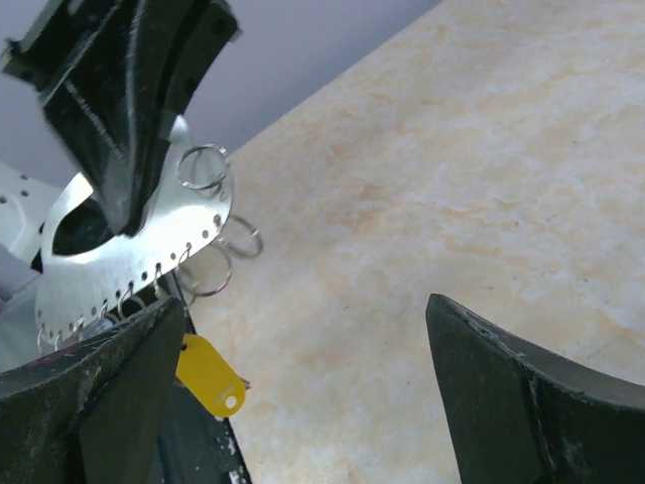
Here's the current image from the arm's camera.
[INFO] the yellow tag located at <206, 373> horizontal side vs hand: left
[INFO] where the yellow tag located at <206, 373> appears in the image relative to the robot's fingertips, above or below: below
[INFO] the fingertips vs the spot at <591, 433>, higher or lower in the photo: higher
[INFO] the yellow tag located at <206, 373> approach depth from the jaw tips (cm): 1.2
